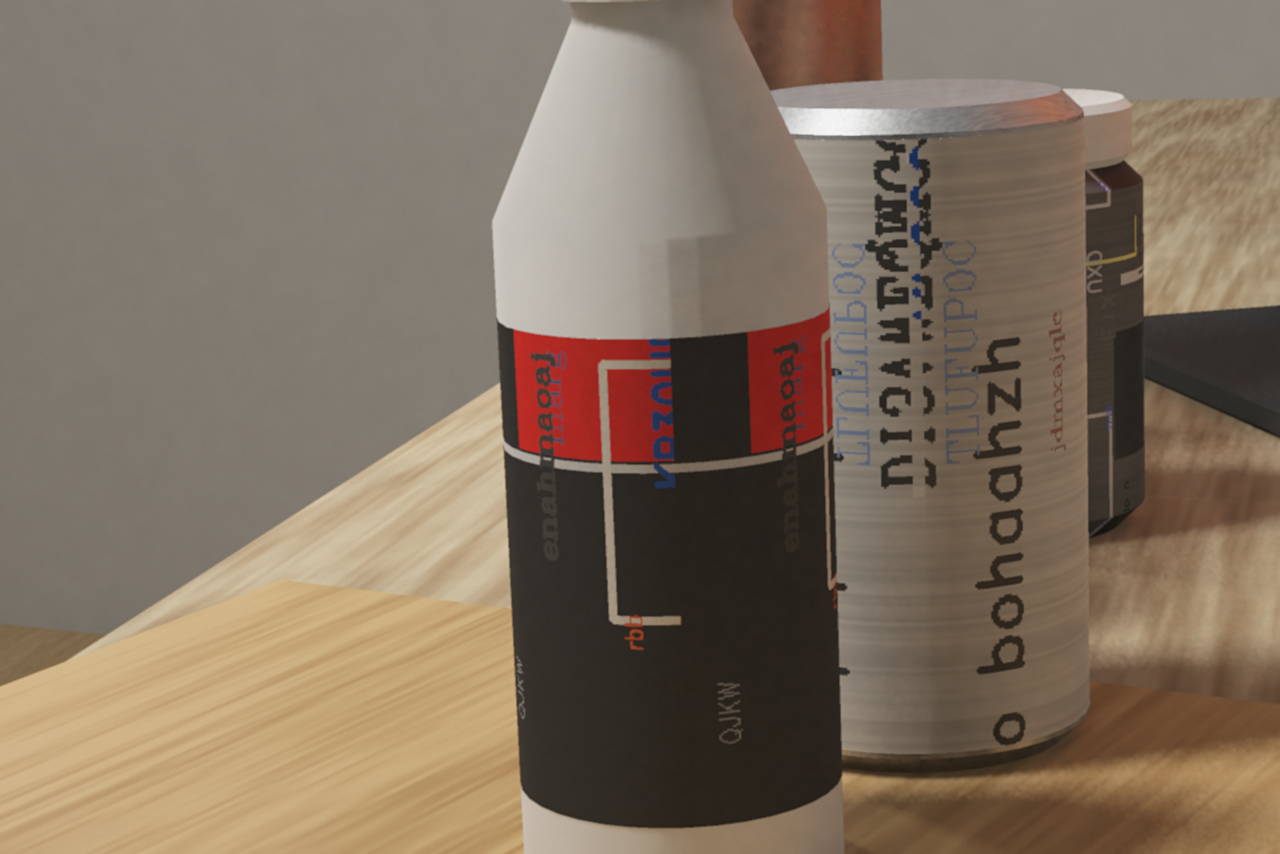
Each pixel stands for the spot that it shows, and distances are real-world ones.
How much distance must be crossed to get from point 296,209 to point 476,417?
2.783 meters

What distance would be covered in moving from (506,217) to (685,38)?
40 mm

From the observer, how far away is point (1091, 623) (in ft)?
2.065

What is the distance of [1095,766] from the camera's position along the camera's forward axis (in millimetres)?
532

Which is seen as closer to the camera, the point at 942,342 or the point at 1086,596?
the point at 942,342

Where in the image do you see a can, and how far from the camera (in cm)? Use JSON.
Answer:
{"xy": [955, 413], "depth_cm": 51.5}

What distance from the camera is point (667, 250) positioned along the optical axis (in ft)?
1.460

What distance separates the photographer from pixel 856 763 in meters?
0.534

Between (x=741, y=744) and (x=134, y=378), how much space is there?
11.128 feet

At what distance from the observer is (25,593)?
12.915 ft

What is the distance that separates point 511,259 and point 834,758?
9.9 cm

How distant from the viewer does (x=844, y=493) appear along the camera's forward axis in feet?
1.710

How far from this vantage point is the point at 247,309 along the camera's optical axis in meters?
3.685

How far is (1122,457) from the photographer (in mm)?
698

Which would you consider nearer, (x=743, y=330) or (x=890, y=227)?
(x=743, y=330)

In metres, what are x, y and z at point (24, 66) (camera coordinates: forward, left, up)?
(3.761, 0.799, 0.468)

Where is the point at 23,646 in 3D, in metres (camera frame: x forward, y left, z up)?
(3.848, 0.819, -0.292)

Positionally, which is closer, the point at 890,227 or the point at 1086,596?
the point at 890,227
